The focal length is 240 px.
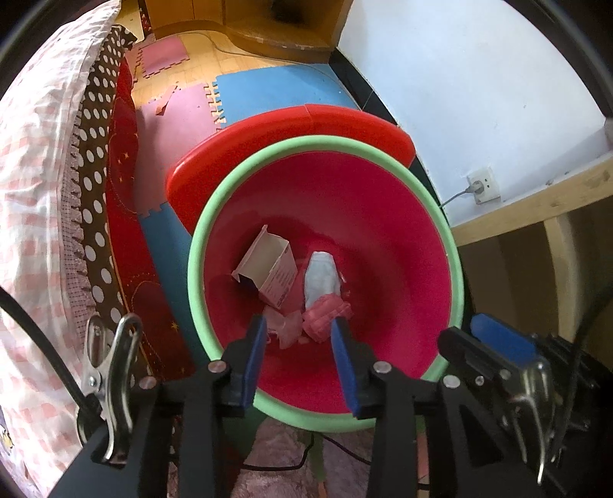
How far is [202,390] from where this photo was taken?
0.062m

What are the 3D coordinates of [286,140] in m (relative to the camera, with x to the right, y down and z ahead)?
(-0.008, -0.106, 0.186)

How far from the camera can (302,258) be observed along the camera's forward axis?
0.407m

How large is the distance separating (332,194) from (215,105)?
76.4cm

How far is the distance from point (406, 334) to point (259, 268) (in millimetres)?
194

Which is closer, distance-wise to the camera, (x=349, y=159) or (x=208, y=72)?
(x=349, y=159)

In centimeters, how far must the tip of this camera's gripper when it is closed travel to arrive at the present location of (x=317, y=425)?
8.1

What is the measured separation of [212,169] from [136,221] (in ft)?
1.453

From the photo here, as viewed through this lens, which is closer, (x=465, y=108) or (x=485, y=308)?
(x=465, y=108)

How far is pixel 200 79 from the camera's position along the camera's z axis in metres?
0.725

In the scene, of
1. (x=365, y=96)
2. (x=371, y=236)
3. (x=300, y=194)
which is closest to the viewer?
(x=300, y=194)

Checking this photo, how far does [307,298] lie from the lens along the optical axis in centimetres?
39.0

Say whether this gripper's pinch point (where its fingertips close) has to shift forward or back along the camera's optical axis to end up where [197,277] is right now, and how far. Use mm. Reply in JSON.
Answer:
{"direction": "forward", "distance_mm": 29}

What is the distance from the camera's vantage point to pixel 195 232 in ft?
0.541

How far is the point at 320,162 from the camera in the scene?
0.214 metres

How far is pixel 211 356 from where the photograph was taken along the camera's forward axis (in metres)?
0.144

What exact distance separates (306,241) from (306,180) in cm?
16.2

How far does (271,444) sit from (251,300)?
0.342 meters

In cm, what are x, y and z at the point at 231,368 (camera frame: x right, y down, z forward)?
(-2.3, 3.9, 7.7)

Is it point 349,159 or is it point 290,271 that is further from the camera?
point 290,271

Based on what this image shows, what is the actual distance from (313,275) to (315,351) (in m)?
0.128

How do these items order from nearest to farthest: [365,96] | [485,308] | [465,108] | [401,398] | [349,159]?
[401,398], [349,159], [465,108], [485,308], [365,96]

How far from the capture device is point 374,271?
345mm

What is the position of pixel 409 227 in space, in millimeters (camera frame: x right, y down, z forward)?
(130, -39, 242)

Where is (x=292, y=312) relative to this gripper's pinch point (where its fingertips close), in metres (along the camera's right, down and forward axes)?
(-0.006, 0.052, 0.256)

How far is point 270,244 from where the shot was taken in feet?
0.961

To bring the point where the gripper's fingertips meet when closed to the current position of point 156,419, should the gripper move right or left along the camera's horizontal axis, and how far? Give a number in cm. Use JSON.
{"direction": "left", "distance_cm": 4.3}
